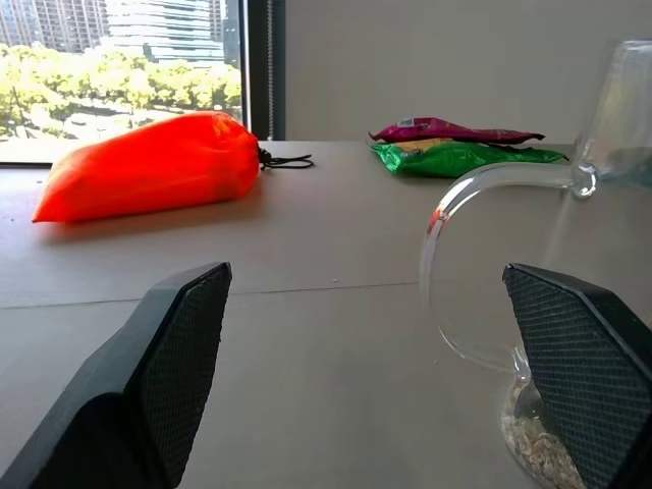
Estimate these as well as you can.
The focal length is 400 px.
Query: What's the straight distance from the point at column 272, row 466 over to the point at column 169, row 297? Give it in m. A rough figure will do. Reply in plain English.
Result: Straight-line distance, the point at column 272, row 466 to the point at column 169, row 297: 0.09 meters.
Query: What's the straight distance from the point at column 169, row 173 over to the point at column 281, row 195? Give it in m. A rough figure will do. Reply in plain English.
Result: Straight-line distance, the point at column 169, row 173 to the point at column 281, row 195: 0.12 meters.
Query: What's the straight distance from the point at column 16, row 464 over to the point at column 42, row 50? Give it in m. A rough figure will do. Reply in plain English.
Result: Straight-line distance, the point at column 16, row 464 to the point at column 42, row 50: 1.22 meters.
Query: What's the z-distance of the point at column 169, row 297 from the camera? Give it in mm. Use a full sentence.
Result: The point at column 169, row 297 lies at roughly 75 millimeters from the camera.
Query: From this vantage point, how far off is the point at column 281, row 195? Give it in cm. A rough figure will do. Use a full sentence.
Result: The depth of the point at column 281, row 195 is 42 centimeters.
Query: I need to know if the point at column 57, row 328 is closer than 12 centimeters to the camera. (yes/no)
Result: No.
